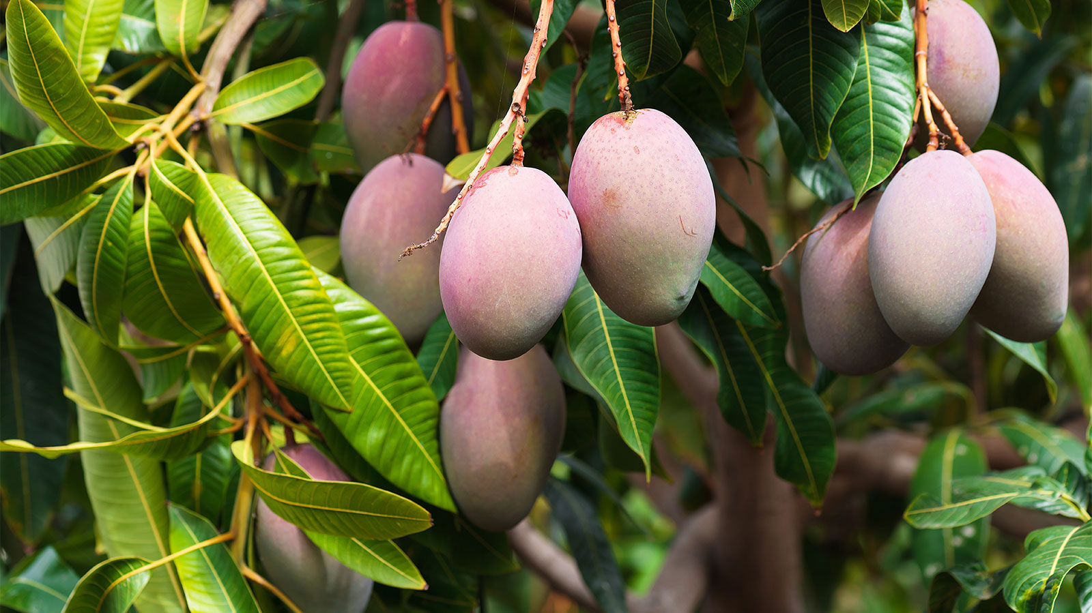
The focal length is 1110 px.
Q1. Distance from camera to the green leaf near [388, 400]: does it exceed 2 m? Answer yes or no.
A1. No

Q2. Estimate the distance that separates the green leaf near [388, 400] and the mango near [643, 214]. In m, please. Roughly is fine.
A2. 0.22 m

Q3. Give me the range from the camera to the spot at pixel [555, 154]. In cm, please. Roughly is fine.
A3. 70 cm

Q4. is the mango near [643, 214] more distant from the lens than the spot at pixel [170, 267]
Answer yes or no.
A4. No

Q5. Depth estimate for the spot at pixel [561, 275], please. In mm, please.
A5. 506 mm

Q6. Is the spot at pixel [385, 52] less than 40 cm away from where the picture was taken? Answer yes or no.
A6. No

